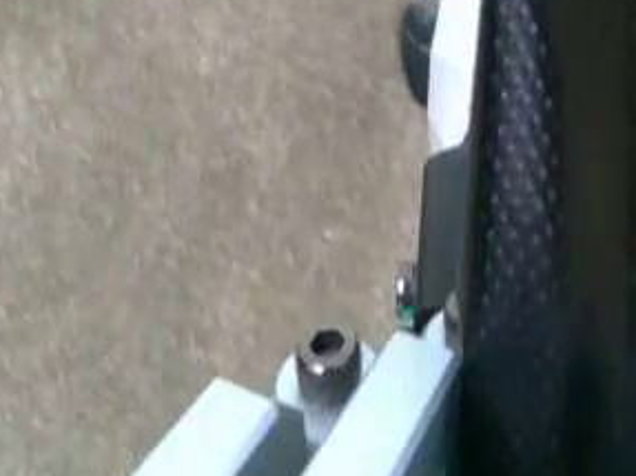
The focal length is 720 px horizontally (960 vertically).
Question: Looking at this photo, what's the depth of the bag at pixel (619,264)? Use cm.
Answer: 7.2

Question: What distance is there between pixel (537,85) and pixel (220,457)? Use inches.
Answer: 1.8

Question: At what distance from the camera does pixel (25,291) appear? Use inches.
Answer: 15.9

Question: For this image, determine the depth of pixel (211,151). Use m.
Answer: 0.458

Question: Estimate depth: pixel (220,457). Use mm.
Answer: 80

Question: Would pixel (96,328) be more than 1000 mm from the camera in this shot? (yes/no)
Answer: no

